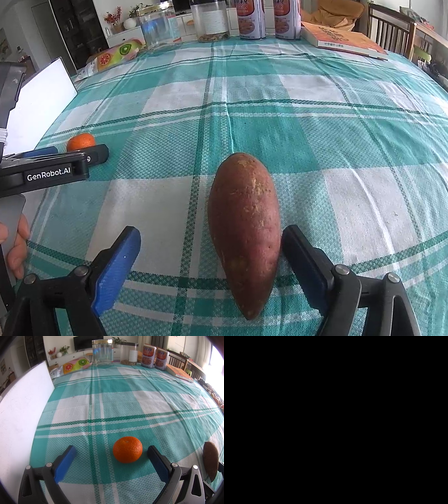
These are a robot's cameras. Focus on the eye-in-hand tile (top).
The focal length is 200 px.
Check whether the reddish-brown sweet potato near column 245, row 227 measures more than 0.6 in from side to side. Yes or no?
Yes

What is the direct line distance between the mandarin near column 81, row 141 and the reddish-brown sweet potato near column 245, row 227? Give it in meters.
0.188 m

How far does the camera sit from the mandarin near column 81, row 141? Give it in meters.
0.182 m

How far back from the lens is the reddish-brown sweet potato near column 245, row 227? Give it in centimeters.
8.9 cm

